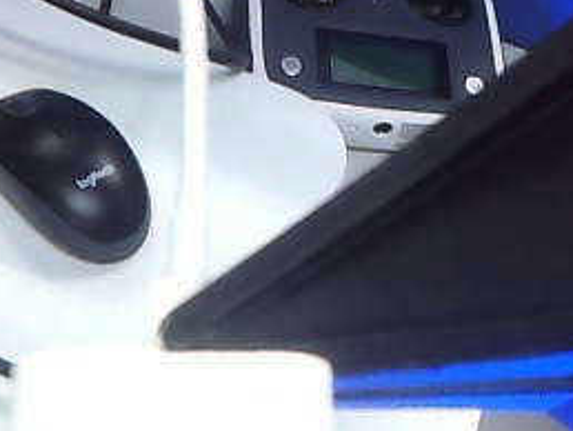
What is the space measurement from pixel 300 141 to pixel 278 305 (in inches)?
17.19

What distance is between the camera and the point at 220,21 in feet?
2.201

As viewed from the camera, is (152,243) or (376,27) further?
(376,27)

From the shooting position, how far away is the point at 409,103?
62.2 cm

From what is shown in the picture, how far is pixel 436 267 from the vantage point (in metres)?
0.125

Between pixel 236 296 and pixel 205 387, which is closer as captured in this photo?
pixel 205 387

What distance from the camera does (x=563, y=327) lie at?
118mm

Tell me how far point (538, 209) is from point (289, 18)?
52.8cm

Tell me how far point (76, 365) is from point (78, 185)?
0.385 m

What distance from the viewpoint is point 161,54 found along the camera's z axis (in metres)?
0.580

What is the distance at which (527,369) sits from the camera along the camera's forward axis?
0.124 m

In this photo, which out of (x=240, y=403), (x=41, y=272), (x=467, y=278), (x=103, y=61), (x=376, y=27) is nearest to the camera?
(x=240, y=403)

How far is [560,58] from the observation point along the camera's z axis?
0.416 ft

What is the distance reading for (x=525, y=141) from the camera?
13.1 centimetres

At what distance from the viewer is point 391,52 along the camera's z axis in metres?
0.642

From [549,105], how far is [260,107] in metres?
0.444

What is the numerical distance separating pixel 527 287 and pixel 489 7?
1.935 feet

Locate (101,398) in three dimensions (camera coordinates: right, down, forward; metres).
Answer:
(-0.016, 0.016, 0.087)

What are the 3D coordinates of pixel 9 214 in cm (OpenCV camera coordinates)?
(-13.4, 0.0, 48.8)

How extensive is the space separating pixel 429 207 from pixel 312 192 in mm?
411

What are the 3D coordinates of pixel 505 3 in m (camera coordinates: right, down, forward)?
(0.154, -0.149, 0.722)

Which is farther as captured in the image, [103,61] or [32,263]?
[103,61]

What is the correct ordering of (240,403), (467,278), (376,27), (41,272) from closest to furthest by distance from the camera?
(240,403)
(467,278)
(41,272)
(376,27)
